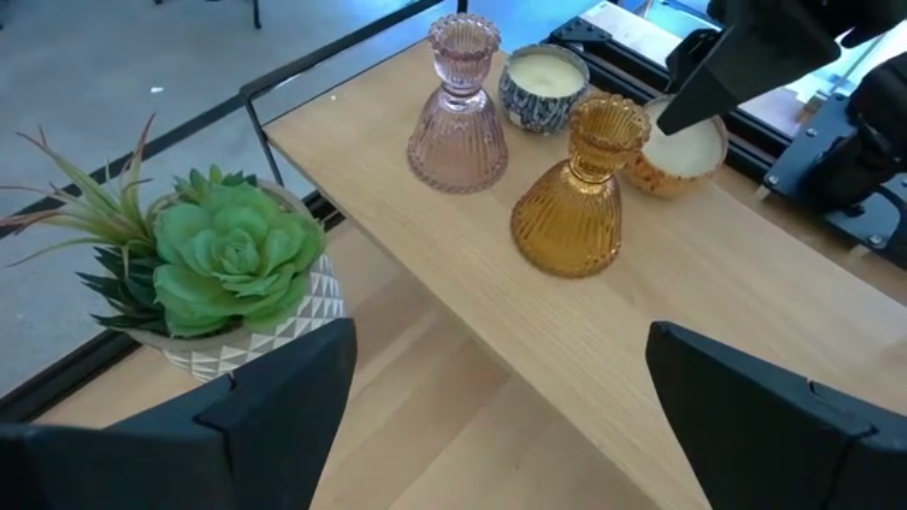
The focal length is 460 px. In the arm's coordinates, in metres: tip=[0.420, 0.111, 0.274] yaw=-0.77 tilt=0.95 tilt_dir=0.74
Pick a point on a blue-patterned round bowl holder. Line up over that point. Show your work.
Blue-patterned round bowl holder: pixel (546, 87)
Where the gripper would land: (456, 456)
Offset right in the image ~ 0.059 m
Offset up in the image ~ 0.232 m
Image right, in the arm's axes = (cos(yaw), sin(yaw)) = (cos(-0.77), sin(-0.77)) = (0.718, -0.696)
Image up, in the arm's axes = (-sin(yaw), cos(yaw)) = (0.696, 0.718)
Move = offset right * image right + offset up * image up = 0.059 * (0.718, -0.696) + 0.232 * (0.696, 0.718) = (0.204, 0.126) m
Goal = tip + move = (0.420, 0.111) + (0.204, 0.126) = (0.624, 0.237) m
Distance to move = sqrt(0.204**2 + 0.126**2) = 0.240 m
Lined up before the move (within 0.02 m)? 0.240 >= 0.02, so no
